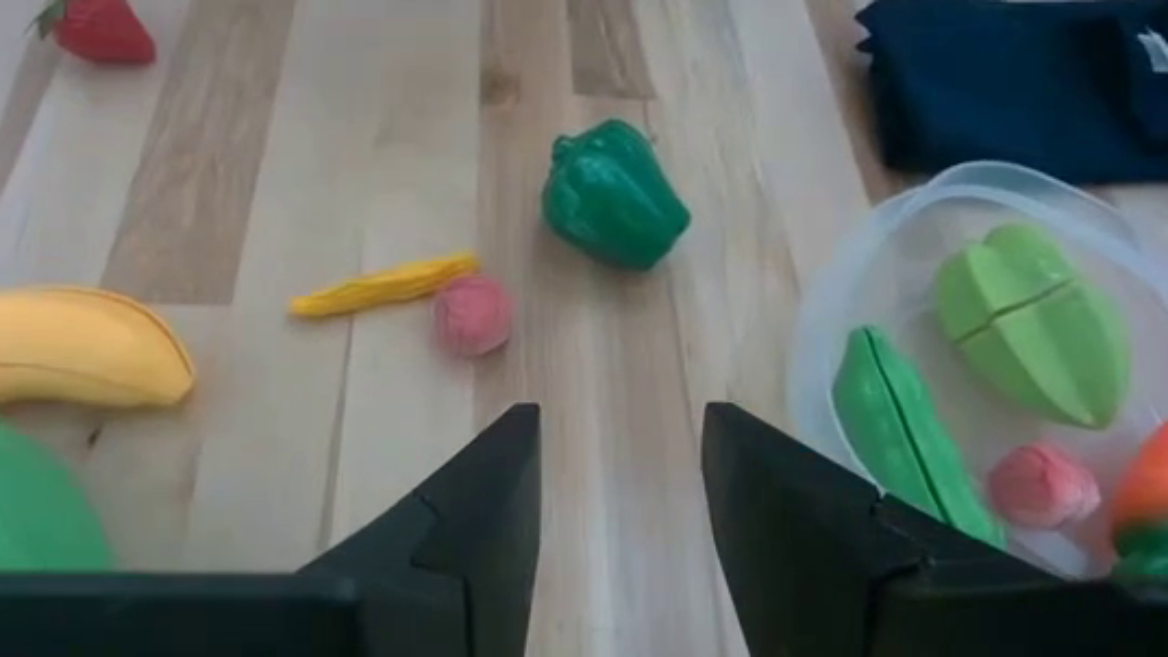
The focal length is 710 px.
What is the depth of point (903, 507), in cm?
7.2
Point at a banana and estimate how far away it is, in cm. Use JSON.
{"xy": [25, 344], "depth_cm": 20.6}
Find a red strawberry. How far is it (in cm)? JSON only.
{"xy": [88, 18], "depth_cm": 27.8}
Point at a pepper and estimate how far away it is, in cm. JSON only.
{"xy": [614, 209], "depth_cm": 25.3}
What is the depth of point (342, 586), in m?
0.04
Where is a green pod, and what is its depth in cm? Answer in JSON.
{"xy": [1029, 323], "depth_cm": 25.1}
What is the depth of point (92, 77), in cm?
29.4
